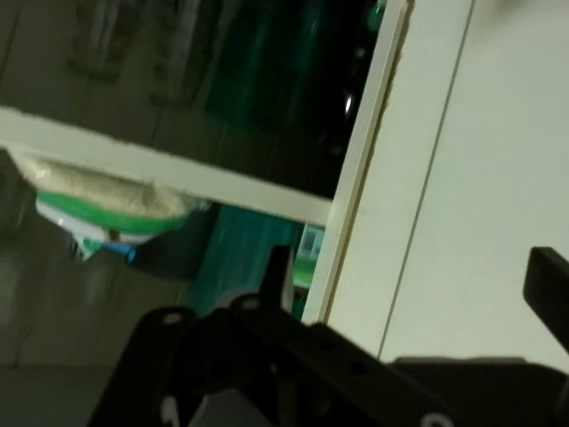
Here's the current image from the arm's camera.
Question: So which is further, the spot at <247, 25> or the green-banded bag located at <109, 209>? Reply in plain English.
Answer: The spot at <247, 25> is further away.

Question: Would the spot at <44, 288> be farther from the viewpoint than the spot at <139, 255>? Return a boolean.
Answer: true

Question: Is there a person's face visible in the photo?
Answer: No, there is no face visible in the photo.

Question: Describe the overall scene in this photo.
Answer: The photo shows a tilted view of pale shelving or cabinetry with a dim, tiled-looking area behind it. A bag with a green band and some teal and green items can be seen in the shadowy openings, while a plain pale surface fills the right side. Dark gripper parts show along the bottom and right edges.

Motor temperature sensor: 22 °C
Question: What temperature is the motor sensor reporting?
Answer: The motor temperature sensor reports 22 °C.

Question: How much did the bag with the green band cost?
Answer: The photo can't tell me what the bag cost.

